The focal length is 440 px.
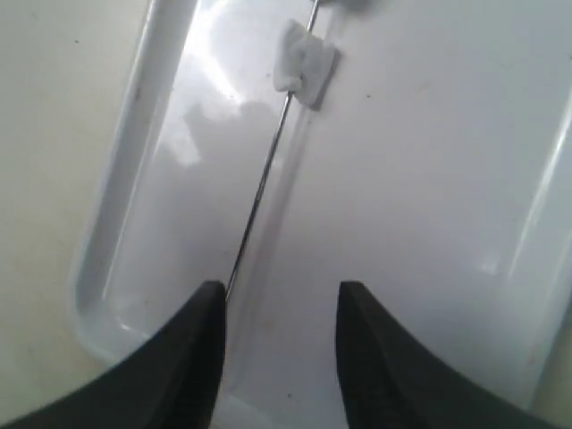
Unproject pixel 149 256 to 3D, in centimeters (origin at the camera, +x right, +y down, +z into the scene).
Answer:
(-6.4, 2.8, 20.9)

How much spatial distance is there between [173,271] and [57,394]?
0.096m

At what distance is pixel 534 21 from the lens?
0.154 m

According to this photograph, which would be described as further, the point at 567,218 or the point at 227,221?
the point at 227,221

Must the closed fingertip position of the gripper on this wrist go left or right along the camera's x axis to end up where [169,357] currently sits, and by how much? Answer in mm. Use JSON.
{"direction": "left", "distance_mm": 20}

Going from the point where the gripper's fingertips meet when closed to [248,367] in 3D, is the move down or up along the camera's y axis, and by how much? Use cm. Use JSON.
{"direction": "down", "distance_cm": 4.1}

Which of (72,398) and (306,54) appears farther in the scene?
(306,54)

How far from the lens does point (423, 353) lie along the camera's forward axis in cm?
8.2

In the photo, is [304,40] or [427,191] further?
[304,40]

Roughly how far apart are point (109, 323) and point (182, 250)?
0.170 feet

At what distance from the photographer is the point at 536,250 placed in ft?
0.493

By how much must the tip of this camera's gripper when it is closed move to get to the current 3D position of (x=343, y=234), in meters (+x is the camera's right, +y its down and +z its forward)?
(0.024, -0.017, 0.055)

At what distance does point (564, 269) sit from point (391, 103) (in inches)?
3.25

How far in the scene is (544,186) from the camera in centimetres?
15.0

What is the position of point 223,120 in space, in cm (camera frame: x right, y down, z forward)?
(-2.8, -3.4, 19.8)

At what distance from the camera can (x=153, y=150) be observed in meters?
0.210

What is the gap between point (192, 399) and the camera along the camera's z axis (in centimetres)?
8.0

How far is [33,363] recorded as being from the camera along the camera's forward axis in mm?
234

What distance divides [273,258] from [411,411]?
12.5 cm

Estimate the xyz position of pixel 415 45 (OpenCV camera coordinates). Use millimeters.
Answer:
(49, -57, 168)

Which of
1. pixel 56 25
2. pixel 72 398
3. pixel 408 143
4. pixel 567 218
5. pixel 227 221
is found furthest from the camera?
pixel 56 25

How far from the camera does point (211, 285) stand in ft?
0.366

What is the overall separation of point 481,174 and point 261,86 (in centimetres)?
9.6

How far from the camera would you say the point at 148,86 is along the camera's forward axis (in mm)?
214

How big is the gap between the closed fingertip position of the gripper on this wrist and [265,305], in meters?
0.068

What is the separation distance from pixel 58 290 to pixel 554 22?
248mm

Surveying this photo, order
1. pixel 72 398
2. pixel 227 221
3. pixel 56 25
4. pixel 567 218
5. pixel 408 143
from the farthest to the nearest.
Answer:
pixel 56 25, pixel 227 221, pixel 408 143, pixel 567 218, pixel 72 398
